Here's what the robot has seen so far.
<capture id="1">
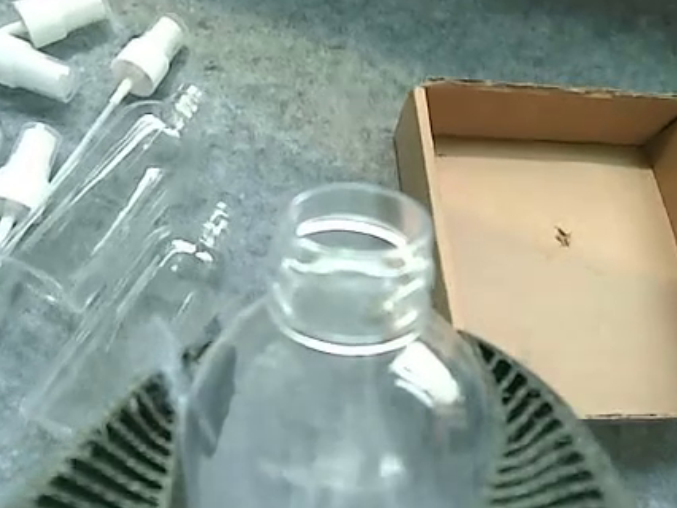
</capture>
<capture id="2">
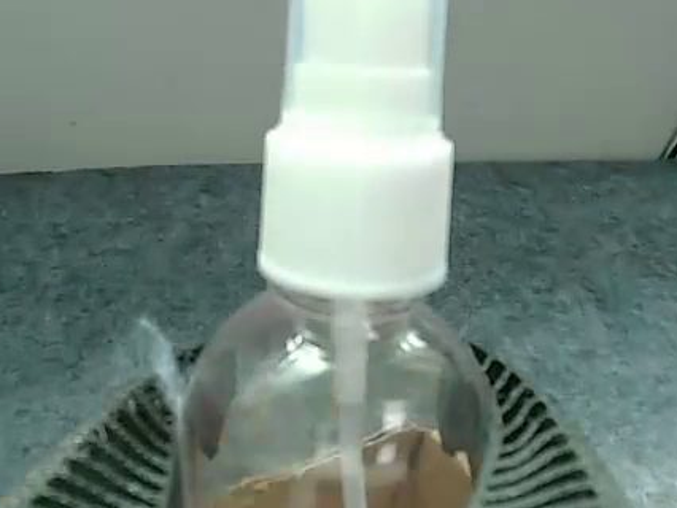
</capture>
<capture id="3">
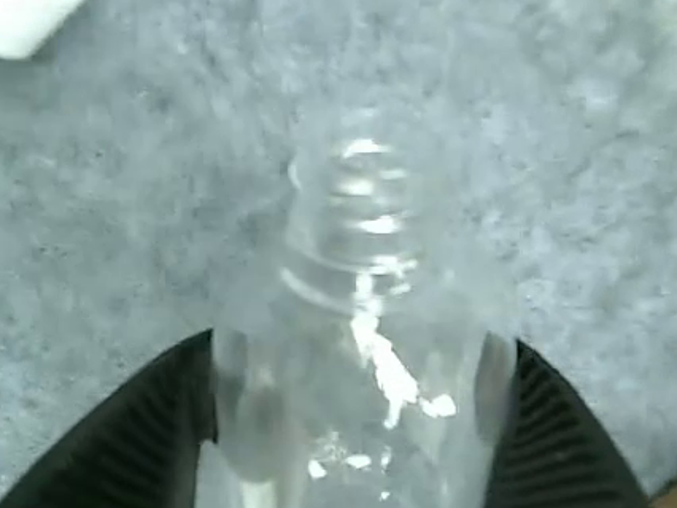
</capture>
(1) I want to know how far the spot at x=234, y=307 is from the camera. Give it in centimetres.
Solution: about 14.9 cm
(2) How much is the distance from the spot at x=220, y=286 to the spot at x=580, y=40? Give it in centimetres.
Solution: about 8.6 cm
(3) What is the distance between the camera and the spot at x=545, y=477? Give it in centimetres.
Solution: about 9.5 cm
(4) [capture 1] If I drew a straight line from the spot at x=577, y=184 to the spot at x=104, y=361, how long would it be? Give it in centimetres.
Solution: about 24.0 cm
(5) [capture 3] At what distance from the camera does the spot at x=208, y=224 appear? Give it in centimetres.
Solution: about 14.6 cm
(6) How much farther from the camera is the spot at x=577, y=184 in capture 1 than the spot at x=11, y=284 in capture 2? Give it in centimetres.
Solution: 11.8 cm
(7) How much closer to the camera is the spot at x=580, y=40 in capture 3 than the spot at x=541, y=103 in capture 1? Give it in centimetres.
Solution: 22.3 cm
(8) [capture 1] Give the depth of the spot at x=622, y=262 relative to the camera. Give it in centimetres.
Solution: about 35.0 cm
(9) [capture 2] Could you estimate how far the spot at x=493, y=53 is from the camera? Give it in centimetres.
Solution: about 32.6 cm
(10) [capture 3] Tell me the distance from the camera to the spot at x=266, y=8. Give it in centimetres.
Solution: about 12.2 cm
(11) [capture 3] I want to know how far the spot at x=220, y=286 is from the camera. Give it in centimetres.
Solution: about 15.4 cm
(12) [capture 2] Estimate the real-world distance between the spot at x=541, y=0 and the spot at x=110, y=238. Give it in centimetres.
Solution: about 21.1 cm
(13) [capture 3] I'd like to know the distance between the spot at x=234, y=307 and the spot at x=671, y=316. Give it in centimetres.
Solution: about 9.1 cm
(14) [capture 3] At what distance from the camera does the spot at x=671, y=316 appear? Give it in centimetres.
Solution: about 15.2 cm
